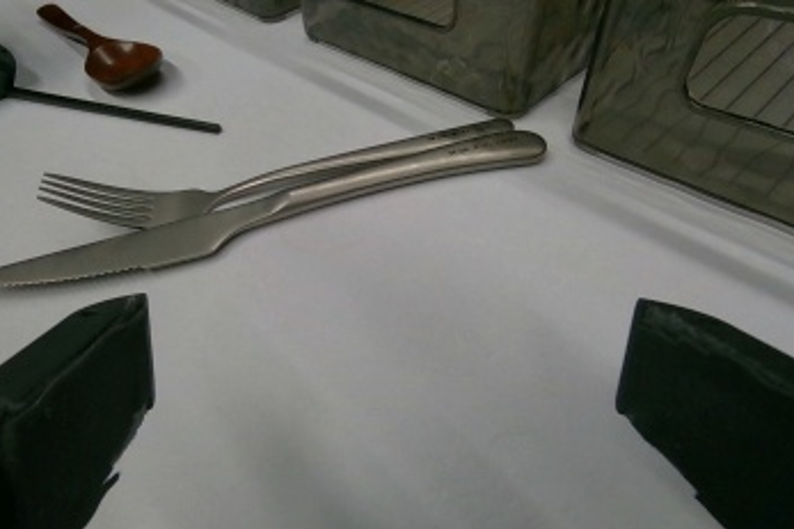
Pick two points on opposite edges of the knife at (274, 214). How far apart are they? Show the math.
Physical size ≈ 20.8 cm
Endpoints: (15, 285), (543, 142)
Size in pixels = √((543 − 15)² + (285 − 142)²) = 547 px
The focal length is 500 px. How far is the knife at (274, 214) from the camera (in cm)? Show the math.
Depth = focal length × physical size ÷ size in pixels = 500 × 20.8 ÷ 547 = 19.0 cm
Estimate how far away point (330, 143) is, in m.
0.222
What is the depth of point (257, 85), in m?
0.265
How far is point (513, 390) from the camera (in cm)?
13.6
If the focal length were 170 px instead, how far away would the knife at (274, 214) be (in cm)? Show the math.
Depth = focal length × physical size ÷ size in pixels = 170 × 20.8 ÷ 547 = 6.5 cm
